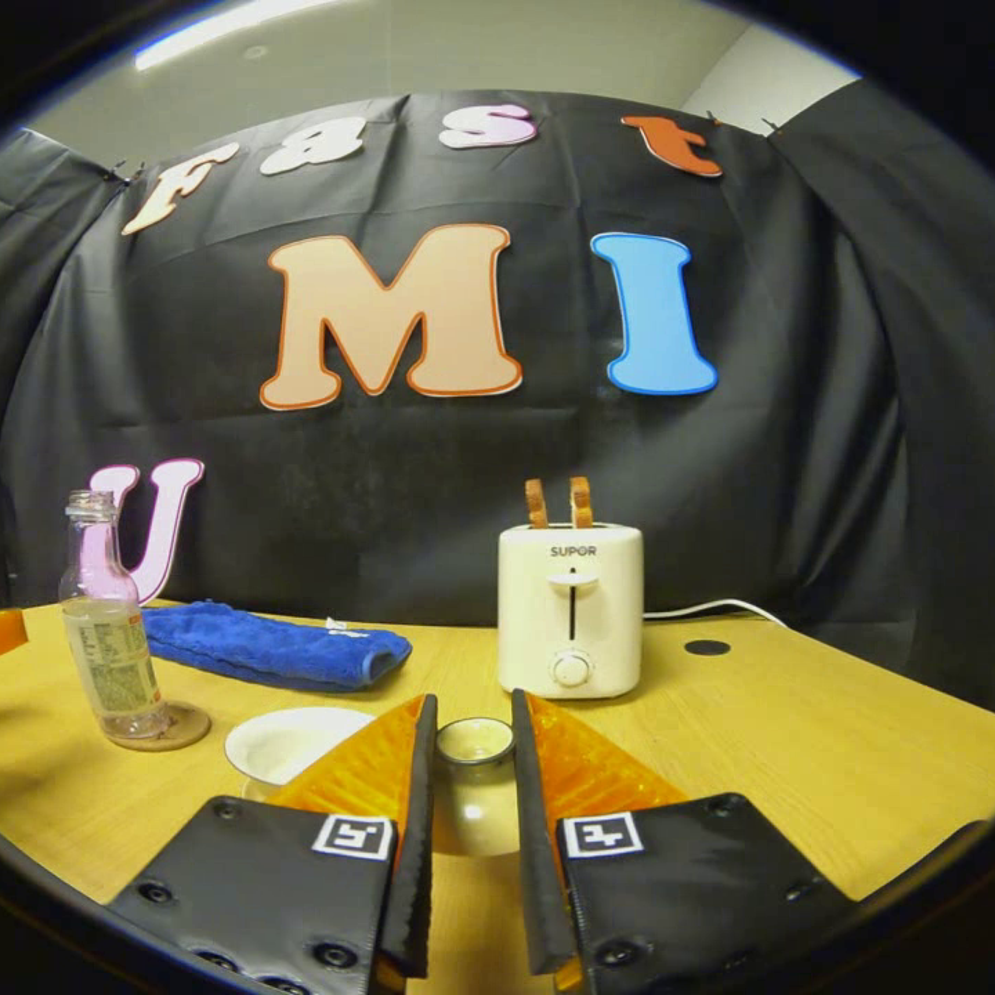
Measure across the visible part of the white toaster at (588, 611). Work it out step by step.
True size ~ 13.3 cm
Edges: (498, 611), (641, 611)
Size in pixels = 641 - 498 = 143 px
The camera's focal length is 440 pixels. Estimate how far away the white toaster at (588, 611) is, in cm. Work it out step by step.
Depth = focal length * true size / size in pixels = 440 * 13.3 / 143 = 40.9 cm
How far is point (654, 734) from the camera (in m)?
0.301
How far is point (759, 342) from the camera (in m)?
0.625
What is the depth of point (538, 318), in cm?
63.7
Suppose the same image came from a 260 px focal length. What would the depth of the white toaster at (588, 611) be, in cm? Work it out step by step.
Depth = focal length * true size / size in pixels = 260 * 13.3 / 143 = 24.2 cm
